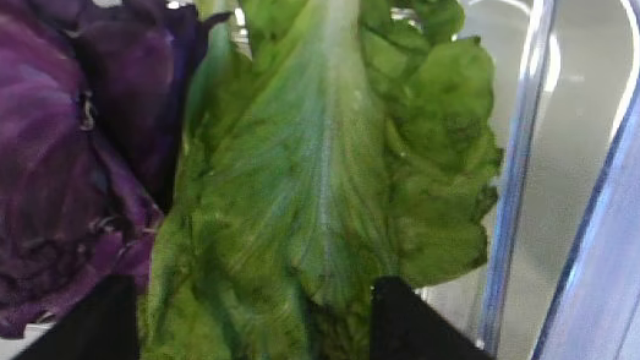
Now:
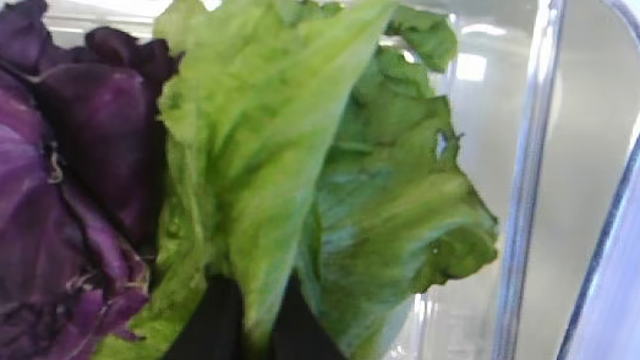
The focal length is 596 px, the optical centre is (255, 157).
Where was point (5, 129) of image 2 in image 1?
[44, 77]
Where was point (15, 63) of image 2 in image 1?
[57, 18]
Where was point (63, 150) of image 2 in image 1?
[95, 100]
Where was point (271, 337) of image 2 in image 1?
on the gripper
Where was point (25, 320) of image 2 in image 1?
[47, 256]
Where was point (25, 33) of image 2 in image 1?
out of view
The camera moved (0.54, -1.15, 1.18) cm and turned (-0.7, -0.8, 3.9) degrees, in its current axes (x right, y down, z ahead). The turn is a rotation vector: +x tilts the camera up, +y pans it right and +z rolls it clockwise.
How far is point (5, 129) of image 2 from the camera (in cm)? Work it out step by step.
Same point in image 1: (44, 77)
Lens distortion: small
Without the rotation = (44, 77) rotated by (0.7, 0.8, -3.9) degrees = (48, 84)
Disparity in y = 84 - 129 = -45 px
Pixels from centre = 84 - 157 = -73 px
Depth = (focal length × move down - pixels from centre × move ahead) / disparity = (596 × (-1.15) - (-73) × 1.18) / (-45) = (-685.4 - (-86.14)) / (-45) = -599.26 / (-45) = 13.3 cm
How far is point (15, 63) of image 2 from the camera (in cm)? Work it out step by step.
Same point in image 1: (57, 18)
Lens distortion: small
Without the rotation = (57, 18) rotated by (0.7, 0.8, -3.9) degrees = (56, 24)
Disparity in x = 56 - 15 = 41 px
Pixels from centre = 56 - 255 = -199 px
Depth = (focal length × move right - pixels from centre × move ahead) / disparity = (596 × 0.54 - (-199) × 1.18) / 41 = (321.84 - (-234.82)) / 41 = 556.66 / 41 = 13.6 cm
